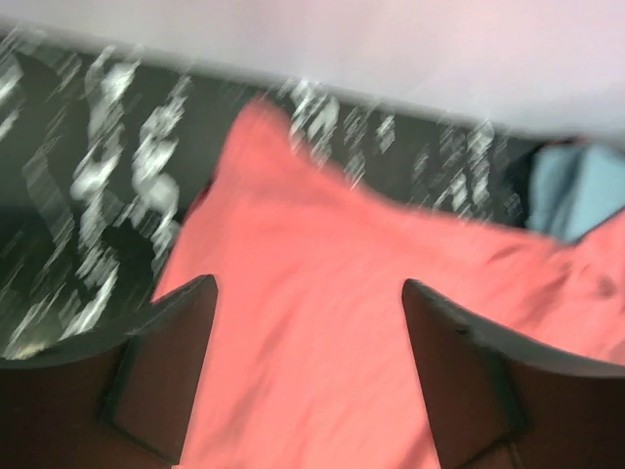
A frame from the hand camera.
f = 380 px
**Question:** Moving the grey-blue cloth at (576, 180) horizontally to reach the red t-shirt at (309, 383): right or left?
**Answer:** Left.

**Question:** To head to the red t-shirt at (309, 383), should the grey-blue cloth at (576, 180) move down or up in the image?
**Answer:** Down.

